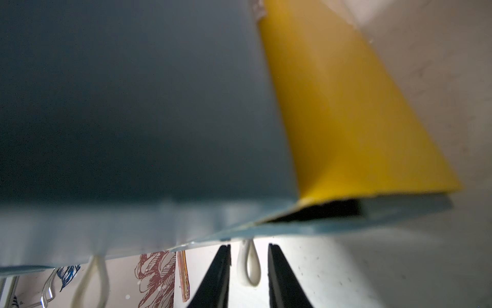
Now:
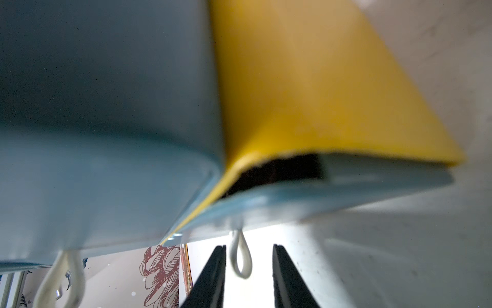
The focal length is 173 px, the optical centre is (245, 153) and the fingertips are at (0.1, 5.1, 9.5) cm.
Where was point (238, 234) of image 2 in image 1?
[249, 242]
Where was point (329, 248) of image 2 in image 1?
[330, 254]
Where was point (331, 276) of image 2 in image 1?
[331, 279]
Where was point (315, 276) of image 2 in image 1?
[315, 279]
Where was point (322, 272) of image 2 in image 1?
[322, 276]
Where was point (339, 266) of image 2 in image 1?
[338, 270]
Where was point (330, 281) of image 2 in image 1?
[329, 284]
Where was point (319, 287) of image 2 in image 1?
[319, 289]
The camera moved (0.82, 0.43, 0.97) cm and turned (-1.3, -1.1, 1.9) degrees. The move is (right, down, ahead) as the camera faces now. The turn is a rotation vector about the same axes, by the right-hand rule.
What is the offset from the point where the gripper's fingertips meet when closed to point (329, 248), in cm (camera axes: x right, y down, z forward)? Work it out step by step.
In image 1: (330, 254)
Lens distortion: small
Corrected for the turn = (330, 254) rotated by (1.3, 1.1, -1.9) degrees = (336, 247)
Parallax in x = 336 - 329 = 7 px, too small to triangulate
Estimated depth ≈ 9.1 cm
Right of the camera ≈ 4.4 cm
Down from the camera ≈ 4.7 cm
From the fingertips = (right, down, depth) - fingertips = (4.4, 4.7, 9.1) - (0.1, 5.1, 9.5) = (4.3, -0.4, -0.4) cm
Is that point where the fingertips would close? maybe
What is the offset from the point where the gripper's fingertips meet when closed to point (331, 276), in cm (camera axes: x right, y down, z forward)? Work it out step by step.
In image 1: (331, 279)
Lens distortion: small
Corrected for the turn = (331, 279) rotated by (1.3, 1.1, -1.9) degrees = (338, 271)
Parallax in x = 338 - 331 = 7 px, too small to triangulate
Estimated depth ≈ 8.8 cm
Right of the camera ≈ 4.4 cm
Down from the camera ≈ 5.9 cm
From the fingertips = (right, down, depth) - fingertips = (4.4, 5.9, 8.8) - (0.1, 5.1, 9.5) = (4.3, 0.8, -0.7) cm
Is that point where the fingertips would close? maybe
